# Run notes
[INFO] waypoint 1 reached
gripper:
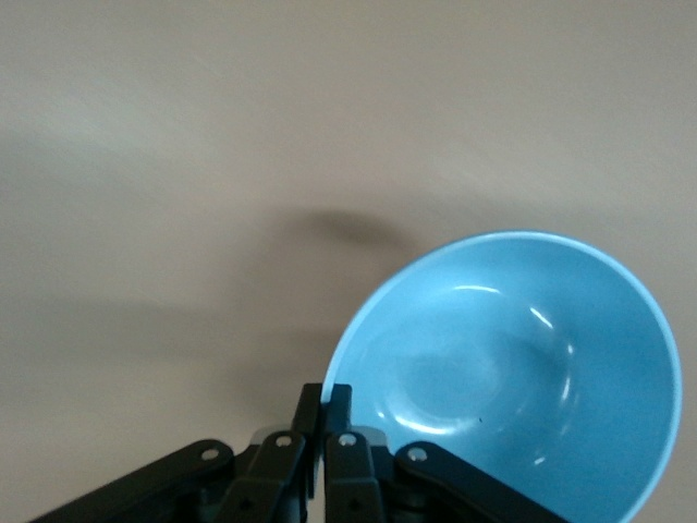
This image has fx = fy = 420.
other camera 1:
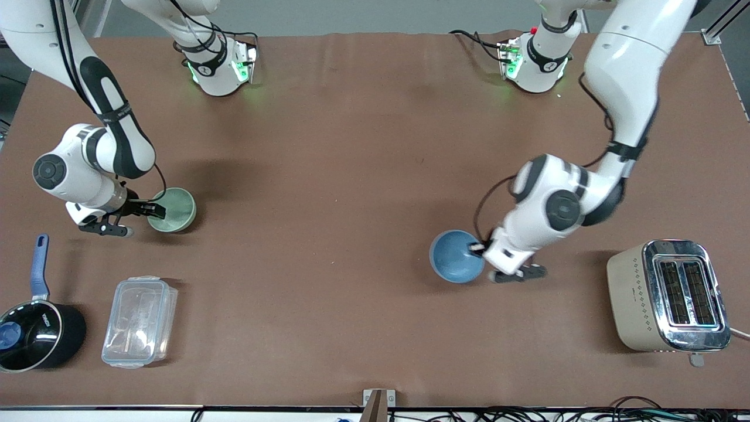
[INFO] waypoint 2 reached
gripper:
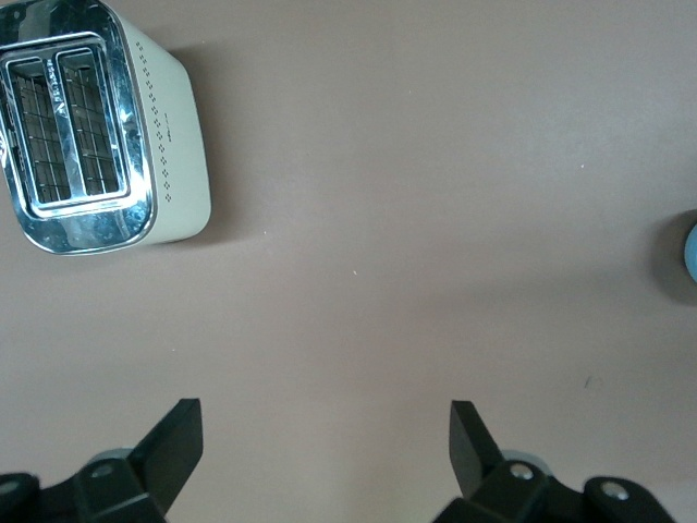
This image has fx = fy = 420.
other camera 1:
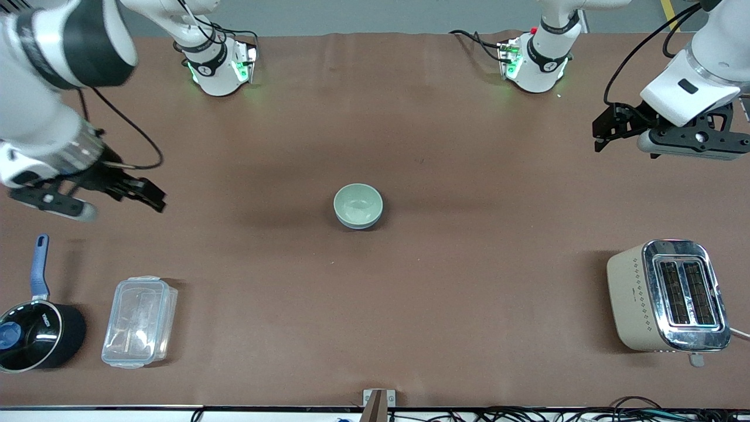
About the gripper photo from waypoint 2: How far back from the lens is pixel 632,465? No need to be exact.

0.62 m

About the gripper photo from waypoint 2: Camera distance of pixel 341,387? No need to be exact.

0.62 m

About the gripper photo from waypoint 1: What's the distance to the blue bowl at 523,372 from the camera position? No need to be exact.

0.19 m

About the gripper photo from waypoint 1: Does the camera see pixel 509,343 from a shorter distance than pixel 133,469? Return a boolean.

True

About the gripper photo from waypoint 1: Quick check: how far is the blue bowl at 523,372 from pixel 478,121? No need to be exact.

0.13 m

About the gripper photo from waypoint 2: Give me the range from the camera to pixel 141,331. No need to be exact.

0.62 m

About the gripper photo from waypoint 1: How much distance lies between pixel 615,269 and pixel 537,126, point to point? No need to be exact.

0.11 m

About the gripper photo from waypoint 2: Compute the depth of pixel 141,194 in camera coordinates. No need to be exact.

0.43 m

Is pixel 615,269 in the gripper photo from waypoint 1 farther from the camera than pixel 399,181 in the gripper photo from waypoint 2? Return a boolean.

False

